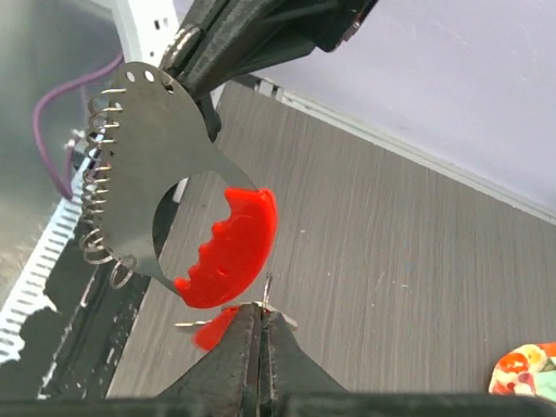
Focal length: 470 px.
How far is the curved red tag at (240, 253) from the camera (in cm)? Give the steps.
True size ≈ 2.3 cm
Endpoints: (211, 237), (262, 266)
Apparent size = √((262 - 211)² + (266 - 237)²) = 59 px
Depth = focal length × true size / apparent size = 470 × 2.3 / 59 = 18.3 cm
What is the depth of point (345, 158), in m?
0.741
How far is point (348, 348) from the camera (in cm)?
59.6
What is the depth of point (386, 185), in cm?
74.6
